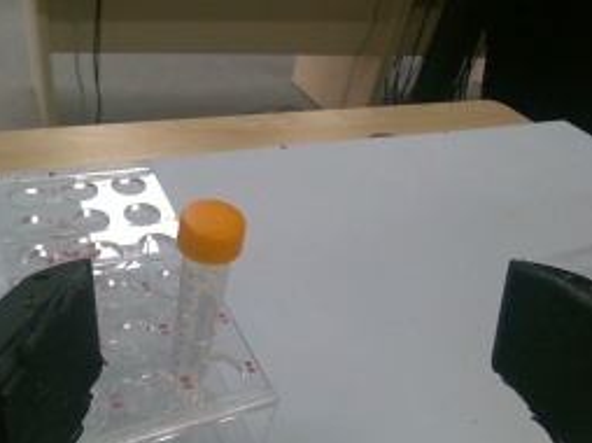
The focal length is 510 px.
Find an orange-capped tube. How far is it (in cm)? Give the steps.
Location: (213, 220)
Opposite edges: (190, 400), (215, 201)
Size in the image = √((215 - 190)² + (400 - 201)²) = 201 px
Actual size ≈ 6.6 cm
Distance = focal length · actual size / size in the image = 510 · 6.6 / 201 = 16.7 cm
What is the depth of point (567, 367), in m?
0.081
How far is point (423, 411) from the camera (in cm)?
26.7
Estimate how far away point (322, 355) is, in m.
0.285
